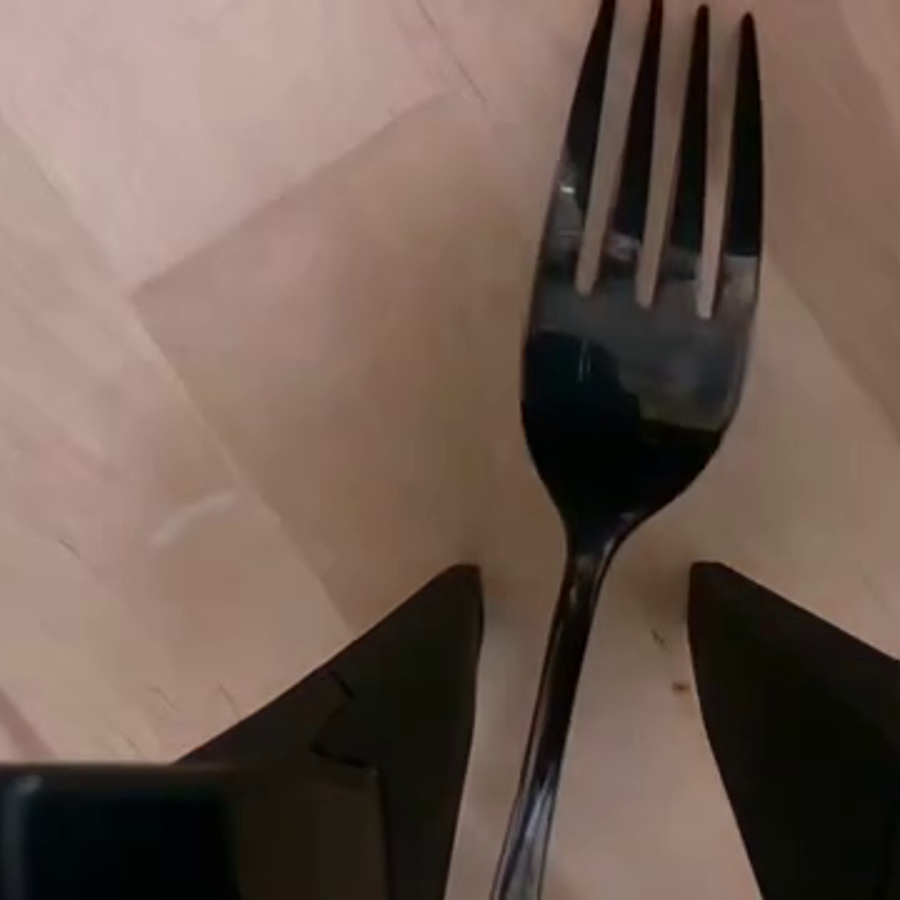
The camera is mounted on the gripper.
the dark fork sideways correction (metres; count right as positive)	+0.003
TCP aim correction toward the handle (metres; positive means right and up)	-0.002, +0.009
